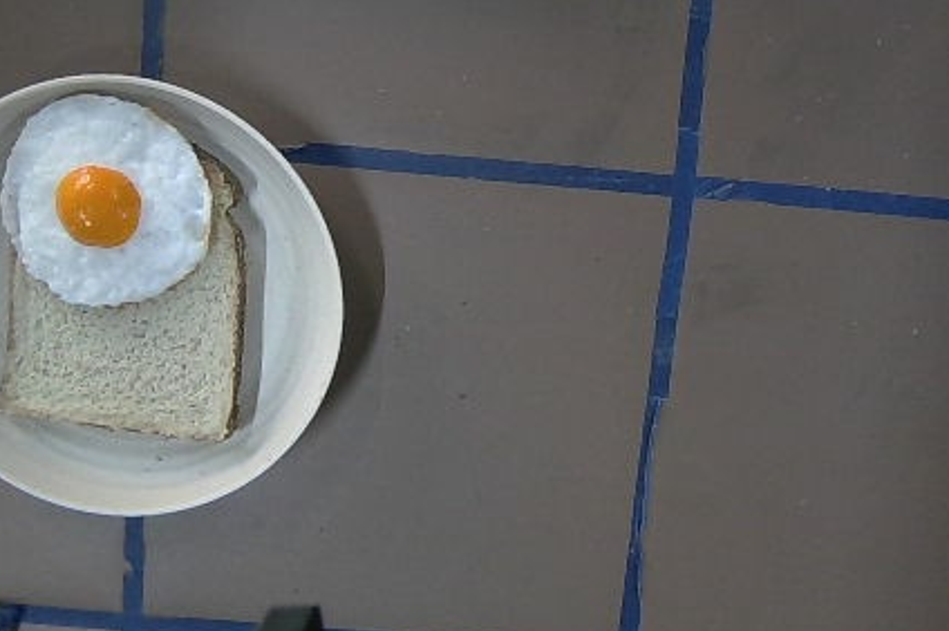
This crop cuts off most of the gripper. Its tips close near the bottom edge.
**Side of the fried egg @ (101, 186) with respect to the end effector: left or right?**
Left.

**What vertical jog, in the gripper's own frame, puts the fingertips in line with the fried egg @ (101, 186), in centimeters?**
Up 5.2 centimeters.

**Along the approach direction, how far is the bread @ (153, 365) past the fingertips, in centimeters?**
Approximately 30.8 centimeters.

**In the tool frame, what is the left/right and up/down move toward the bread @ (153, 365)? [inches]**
Left 7.7 inches, then down 1.2 inches.

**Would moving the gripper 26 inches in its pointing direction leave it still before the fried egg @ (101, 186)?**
No.

